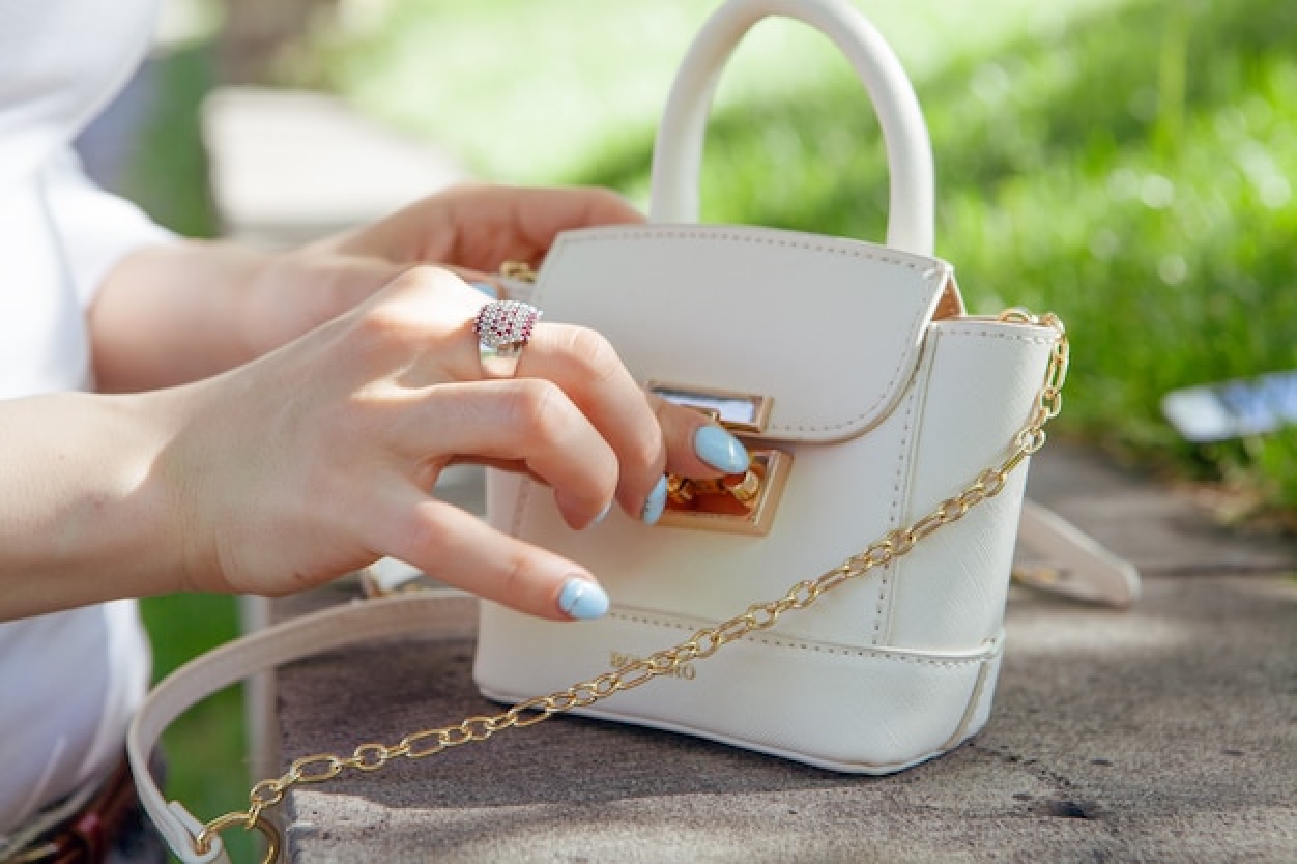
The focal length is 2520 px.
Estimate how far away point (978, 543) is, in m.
0.75
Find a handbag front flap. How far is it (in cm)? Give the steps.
Location: (753, 315)
Opposite edges: (537, 278), (918, 349)
Apparent size = √((918 - 537)² + (349 - 278)²) = 388 px
Physical size ≈ 11.9 cm
Depth = focal length × physical size / apparent size = 2520 × 11.9 / 388 = 77.3 cm
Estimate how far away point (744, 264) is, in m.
0.78
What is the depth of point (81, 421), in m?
0.72
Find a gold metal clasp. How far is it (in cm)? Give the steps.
Location: (730, 490)
Opposite edges: (719, 392), (736, 533)
Apparent size = √((736 - 719)² + (533 - 392)²) = 142 px
Physical size ≈ 4.3 cm
Depth = focal length × physical size / apparent size = 2520 × 4.3 / 142 = 76.3 cm
